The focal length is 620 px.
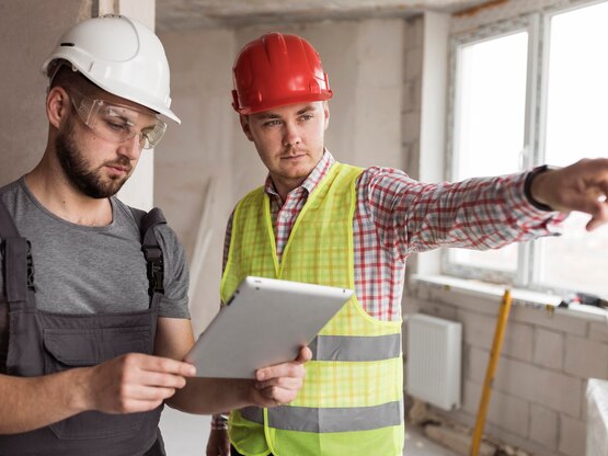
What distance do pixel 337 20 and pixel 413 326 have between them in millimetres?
2340

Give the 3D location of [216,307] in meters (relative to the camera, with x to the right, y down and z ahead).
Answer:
(-0.76, 0.69, 5.33)

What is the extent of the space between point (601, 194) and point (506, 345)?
3119 mm

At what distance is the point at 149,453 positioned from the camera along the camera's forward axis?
4.99 ft

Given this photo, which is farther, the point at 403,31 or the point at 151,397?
the point at 403,31

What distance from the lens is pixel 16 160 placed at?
2.04m

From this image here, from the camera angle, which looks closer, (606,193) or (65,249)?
(606,193)

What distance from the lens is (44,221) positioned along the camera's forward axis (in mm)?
1403

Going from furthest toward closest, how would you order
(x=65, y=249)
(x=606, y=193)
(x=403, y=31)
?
(x=403, y=31)
(x=65, y=249)
(x=606, y=193)

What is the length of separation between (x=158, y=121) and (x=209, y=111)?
375 cm

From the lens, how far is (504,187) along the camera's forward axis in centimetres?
109

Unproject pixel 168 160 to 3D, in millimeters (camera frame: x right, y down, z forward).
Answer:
(-1180, -585, 5371)

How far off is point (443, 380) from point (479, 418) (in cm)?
42

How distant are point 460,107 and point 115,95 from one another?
3.41 metres

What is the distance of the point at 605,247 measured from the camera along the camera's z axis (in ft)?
11.5

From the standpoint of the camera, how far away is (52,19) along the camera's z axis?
206 centimetres

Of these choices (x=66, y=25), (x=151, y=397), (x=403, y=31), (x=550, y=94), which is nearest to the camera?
(x=151, y=397)

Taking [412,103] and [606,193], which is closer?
[606,193]

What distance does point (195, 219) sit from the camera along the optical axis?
528 centimetres

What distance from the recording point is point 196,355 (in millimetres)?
1143

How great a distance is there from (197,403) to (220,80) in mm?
4012

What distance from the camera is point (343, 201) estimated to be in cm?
167

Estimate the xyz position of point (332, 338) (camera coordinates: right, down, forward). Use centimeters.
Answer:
(8, 29, 162)
